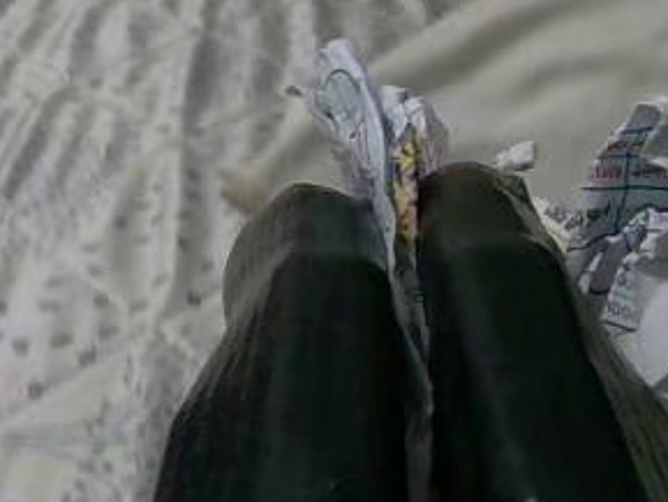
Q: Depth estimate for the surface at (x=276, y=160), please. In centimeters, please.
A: 32.0 cm
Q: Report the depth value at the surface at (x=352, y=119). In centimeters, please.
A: 10.1 cm
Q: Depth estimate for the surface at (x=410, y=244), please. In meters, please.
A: 0.081 m
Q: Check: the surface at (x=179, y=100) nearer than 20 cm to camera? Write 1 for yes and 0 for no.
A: 0
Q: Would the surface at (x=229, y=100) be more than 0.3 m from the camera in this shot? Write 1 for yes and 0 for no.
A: 1
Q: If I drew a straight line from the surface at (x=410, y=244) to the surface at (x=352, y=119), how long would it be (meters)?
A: 0.025 m
